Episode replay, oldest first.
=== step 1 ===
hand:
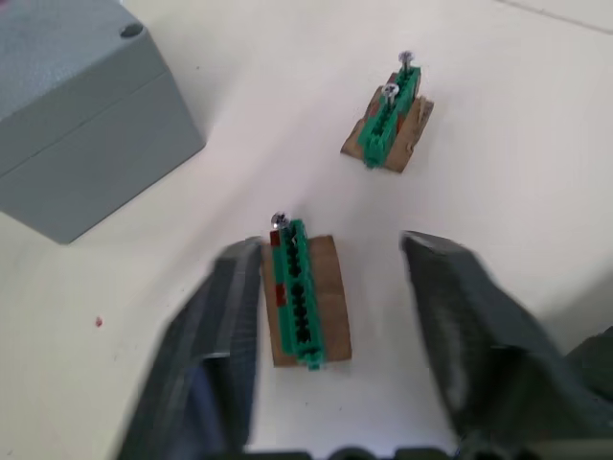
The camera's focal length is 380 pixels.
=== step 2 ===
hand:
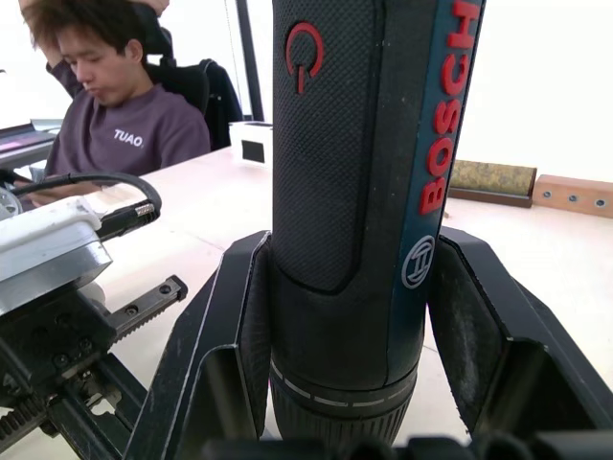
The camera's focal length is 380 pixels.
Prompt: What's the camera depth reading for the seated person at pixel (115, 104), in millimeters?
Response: About 975mm from the camera.

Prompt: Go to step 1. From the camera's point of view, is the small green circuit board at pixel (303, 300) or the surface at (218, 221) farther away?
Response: Looks like the surface at (218, 221).

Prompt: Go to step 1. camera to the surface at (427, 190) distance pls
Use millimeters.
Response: 141mm.

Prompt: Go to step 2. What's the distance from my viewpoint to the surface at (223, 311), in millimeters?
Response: Maybe 64mm.

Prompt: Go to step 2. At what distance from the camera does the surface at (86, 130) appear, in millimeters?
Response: Its depth is about 968mm.

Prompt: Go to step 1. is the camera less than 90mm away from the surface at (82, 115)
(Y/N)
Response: N.

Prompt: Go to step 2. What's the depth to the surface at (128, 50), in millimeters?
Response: It's about 935mm away.

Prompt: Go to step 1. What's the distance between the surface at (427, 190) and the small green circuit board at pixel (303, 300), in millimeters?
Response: approx 64mm

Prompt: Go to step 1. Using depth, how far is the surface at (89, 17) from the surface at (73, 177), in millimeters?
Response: Approximately 55mm.

